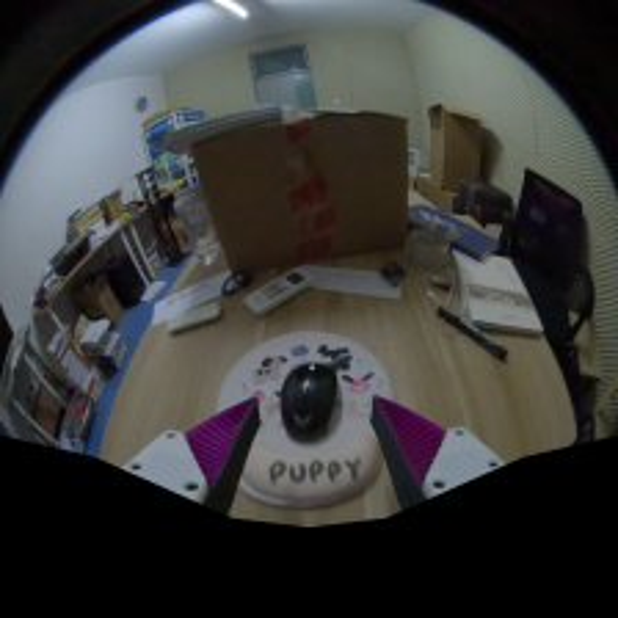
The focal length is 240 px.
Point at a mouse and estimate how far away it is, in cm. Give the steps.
Position in the image: (310, 390)
Edges: (282, 402), (335, 402)
Size in pixels = 335 - 282 = 53 px
True size: about 5.9 cm
Depth = focal length * true size / size in pixels = 240 * 5.9 / 53 = 26.7 cm
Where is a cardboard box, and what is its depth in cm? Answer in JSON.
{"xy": [324, 186], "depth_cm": 41.6}
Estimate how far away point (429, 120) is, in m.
2.25
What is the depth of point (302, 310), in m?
0.42
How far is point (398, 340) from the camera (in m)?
0.34
